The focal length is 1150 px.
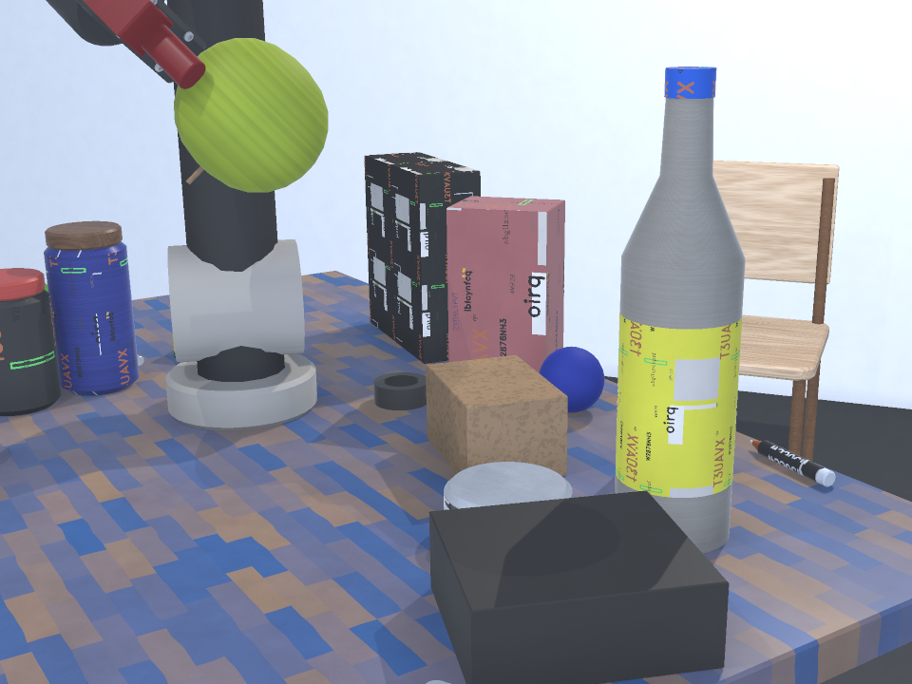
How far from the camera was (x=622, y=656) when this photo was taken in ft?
1.942

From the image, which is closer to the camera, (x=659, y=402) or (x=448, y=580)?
(x=448, y=580)

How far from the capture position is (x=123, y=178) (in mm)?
4484

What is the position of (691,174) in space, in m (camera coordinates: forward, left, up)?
(0.684, -0.140, 0.100)

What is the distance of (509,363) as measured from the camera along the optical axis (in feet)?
3.003

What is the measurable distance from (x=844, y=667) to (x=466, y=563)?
8.93 inches

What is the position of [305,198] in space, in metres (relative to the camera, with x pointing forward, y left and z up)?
(4.199, 0.552, 0.527)

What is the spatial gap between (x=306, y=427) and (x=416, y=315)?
213 millimetres

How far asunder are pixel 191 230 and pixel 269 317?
9.7cm

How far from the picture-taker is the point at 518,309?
101.4 cm

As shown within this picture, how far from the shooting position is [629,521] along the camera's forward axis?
663mm

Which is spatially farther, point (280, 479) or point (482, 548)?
point (280, 479)

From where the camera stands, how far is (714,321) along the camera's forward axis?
27.17 inches

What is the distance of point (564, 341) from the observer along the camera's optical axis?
12.995 ft

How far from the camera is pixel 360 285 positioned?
1.450 m

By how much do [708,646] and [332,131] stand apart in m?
3.645

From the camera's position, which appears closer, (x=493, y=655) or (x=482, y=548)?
(x=493, y=655)

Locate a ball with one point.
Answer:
(575, 376)
